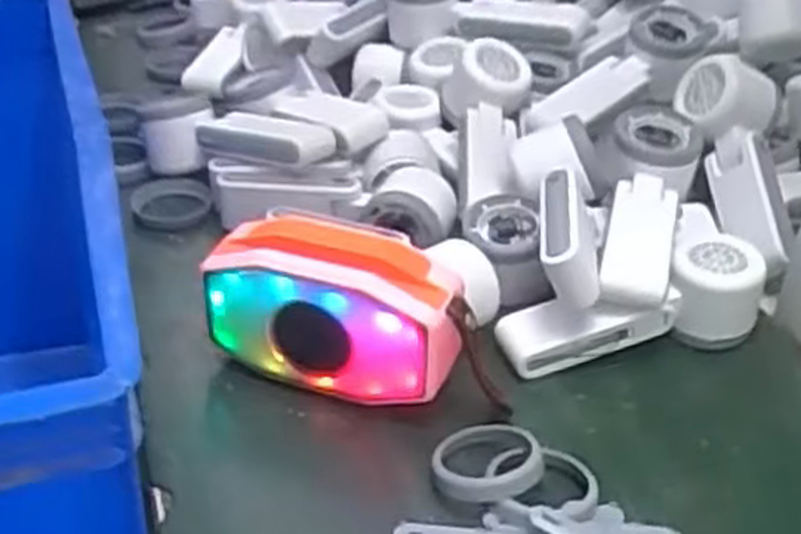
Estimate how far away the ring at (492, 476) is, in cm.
54.5
